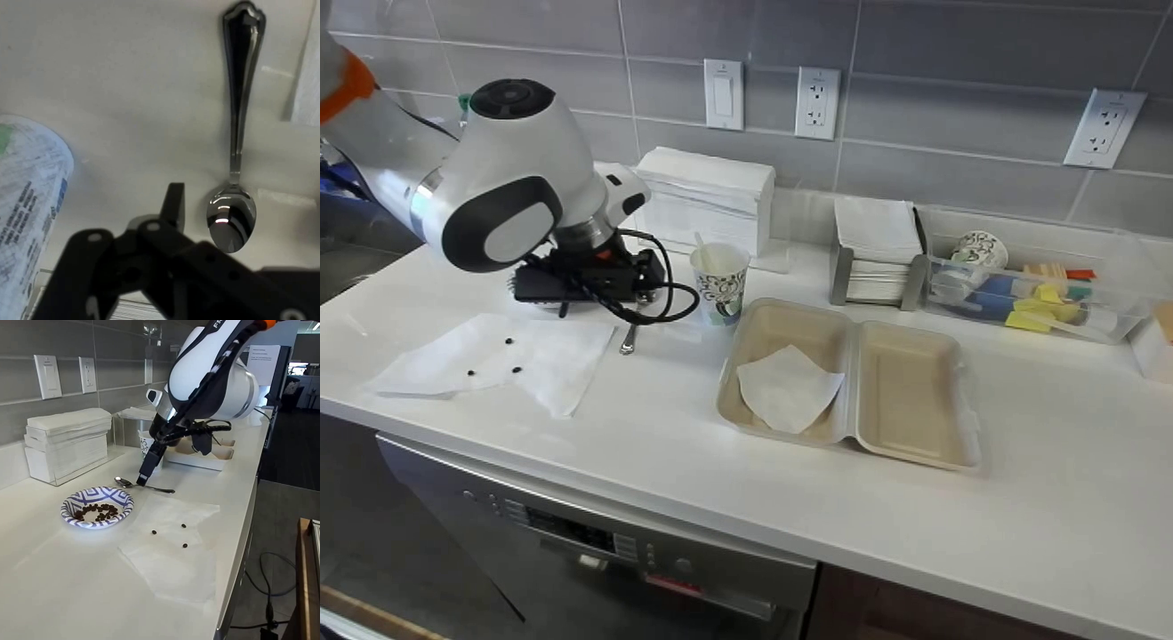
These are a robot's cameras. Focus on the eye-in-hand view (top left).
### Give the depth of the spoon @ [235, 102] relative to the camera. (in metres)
0.169

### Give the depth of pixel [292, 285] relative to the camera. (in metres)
0.083

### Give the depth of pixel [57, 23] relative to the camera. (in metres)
0.160

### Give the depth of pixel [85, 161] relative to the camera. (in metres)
0.220

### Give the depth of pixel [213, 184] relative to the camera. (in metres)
0.217

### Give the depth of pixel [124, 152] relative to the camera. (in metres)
0.209

